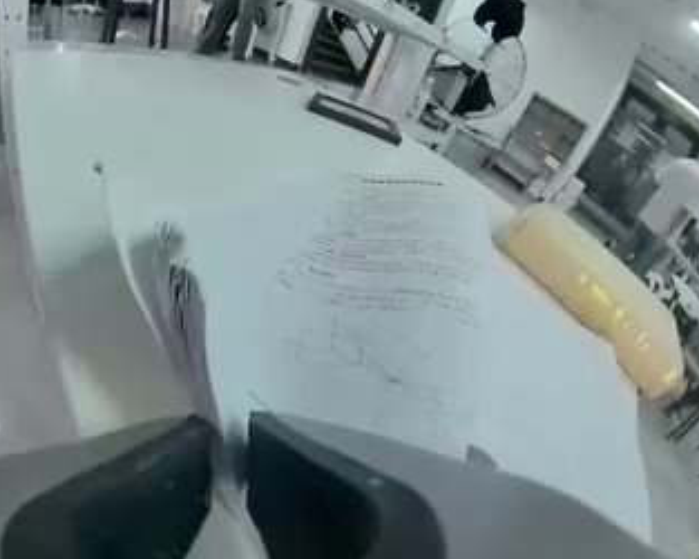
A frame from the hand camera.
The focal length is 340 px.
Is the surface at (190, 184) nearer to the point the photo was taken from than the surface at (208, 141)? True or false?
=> true
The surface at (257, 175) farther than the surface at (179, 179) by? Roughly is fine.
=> Estimated 5 centimeters.
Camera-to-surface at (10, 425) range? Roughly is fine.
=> About 49 centimeters.
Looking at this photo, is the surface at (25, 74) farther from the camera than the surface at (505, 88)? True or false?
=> false
